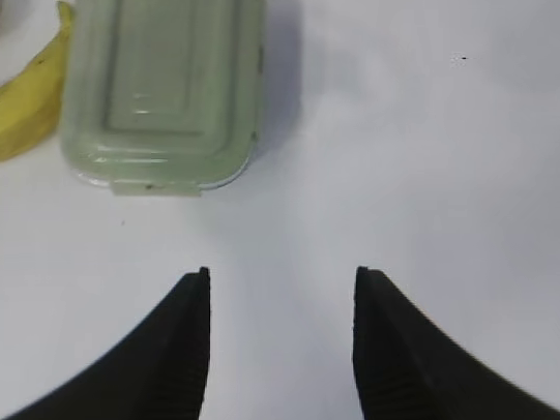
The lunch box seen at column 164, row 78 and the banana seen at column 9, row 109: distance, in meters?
About 0.097 m.

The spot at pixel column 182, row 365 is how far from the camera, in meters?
Roughly 0.092 m from the viewpoint.

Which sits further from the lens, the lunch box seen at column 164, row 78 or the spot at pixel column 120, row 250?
Looks like the spot at pixel column 120, row 250.

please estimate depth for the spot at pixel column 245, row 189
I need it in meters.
It's 0.327 m away.

